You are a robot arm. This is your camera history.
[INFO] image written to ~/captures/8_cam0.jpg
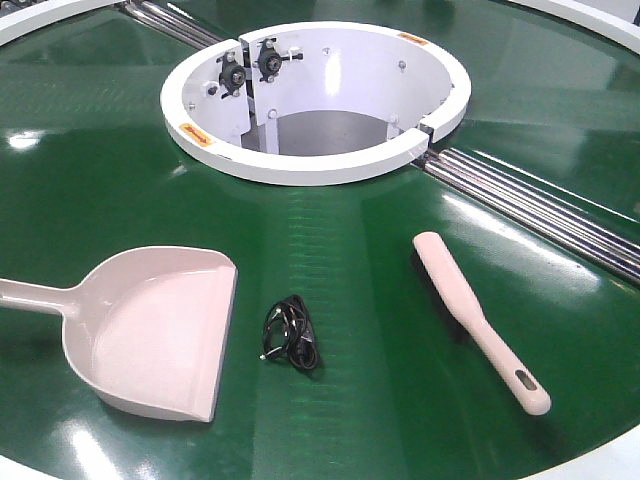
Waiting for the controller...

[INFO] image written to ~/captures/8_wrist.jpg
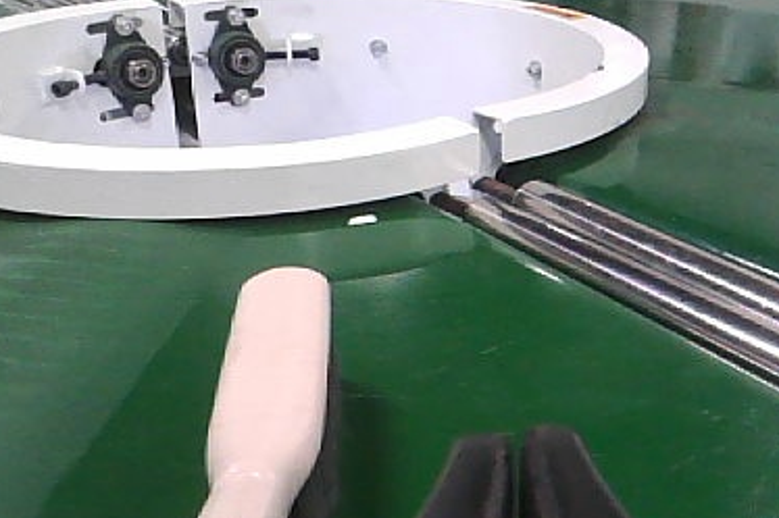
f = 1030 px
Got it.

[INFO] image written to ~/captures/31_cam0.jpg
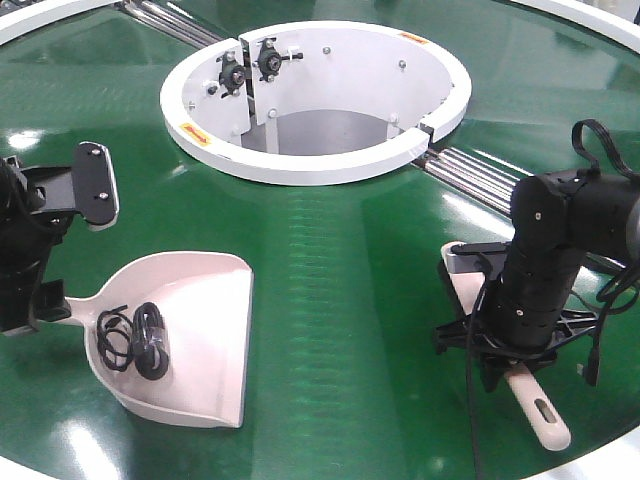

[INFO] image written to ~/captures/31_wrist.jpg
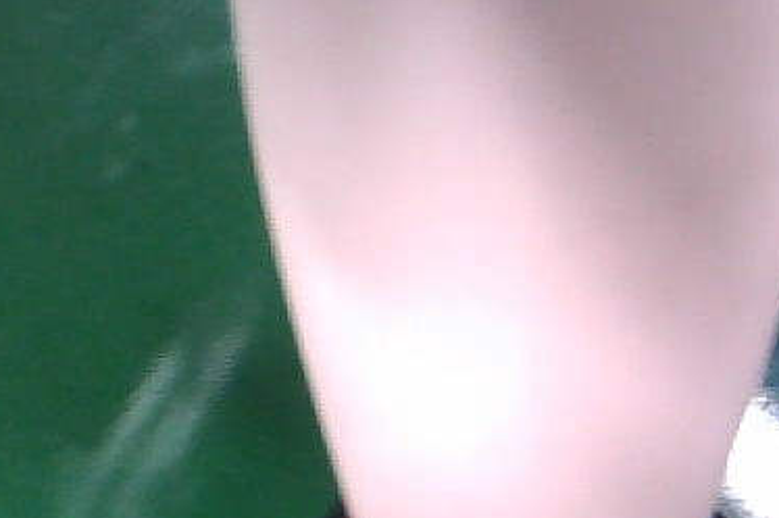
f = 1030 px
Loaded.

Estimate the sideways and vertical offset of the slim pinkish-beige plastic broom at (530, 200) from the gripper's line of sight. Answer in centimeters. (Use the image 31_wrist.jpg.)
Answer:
right by 0.1 / up by 4.9
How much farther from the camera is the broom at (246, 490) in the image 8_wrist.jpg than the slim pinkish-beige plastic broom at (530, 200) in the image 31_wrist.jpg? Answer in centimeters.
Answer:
21.5
